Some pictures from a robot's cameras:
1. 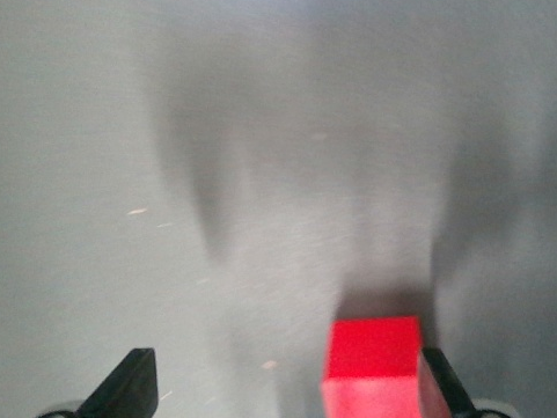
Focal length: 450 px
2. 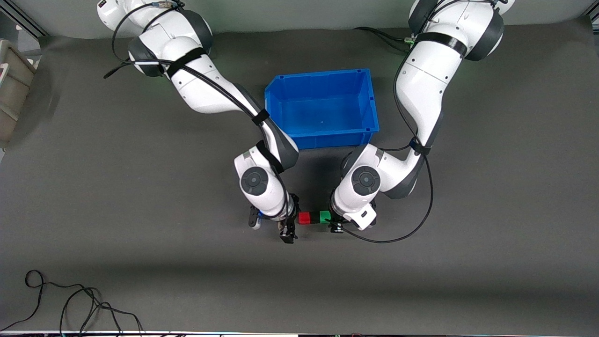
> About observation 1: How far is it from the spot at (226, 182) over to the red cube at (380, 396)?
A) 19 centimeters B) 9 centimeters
B) 9 centimeters
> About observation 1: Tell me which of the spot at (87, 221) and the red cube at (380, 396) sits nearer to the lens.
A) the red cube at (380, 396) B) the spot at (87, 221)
A) the red cube at (380, 396)
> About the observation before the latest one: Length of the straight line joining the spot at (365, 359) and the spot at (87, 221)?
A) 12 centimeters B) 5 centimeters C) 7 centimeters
A) 12 centimeters
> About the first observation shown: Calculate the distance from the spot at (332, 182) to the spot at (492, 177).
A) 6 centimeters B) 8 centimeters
A) 6 centimeters
